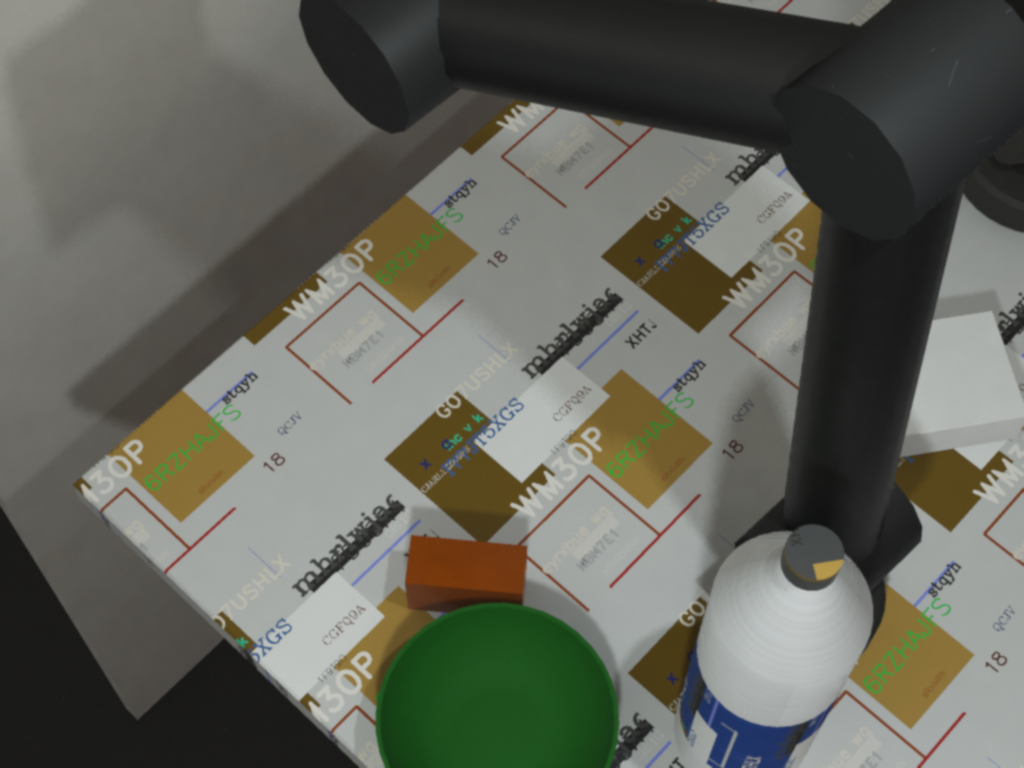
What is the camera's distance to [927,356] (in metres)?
1.268

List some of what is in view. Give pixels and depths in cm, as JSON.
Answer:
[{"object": "bottle", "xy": [772, 651], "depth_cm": 94.5}, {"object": "block", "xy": [463, 573], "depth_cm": 117.8}]

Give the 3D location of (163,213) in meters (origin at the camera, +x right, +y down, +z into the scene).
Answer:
(-0.283, -0.138, 1.458)

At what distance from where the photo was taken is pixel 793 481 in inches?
40.70

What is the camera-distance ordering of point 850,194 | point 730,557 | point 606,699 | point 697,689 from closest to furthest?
point 850,194, point 730,557, point 697,689, point 606,699

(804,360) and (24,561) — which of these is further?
(24,561)

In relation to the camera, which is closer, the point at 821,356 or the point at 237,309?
the point at 821,356

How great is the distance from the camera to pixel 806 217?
1364 mm

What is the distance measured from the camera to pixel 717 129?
78.8 cm

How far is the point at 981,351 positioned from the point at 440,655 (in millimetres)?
438

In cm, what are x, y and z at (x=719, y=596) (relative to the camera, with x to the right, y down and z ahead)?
(11.2, 11.5, 97.0)

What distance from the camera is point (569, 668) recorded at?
3.862 feet

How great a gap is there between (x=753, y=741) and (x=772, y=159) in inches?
20.17

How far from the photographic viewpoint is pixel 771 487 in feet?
4.139

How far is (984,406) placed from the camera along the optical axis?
49.21 inches

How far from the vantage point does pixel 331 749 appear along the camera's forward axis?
2117 mm

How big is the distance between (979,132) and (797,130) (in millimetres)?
75

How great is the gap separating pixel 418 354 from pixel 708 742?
0.371m
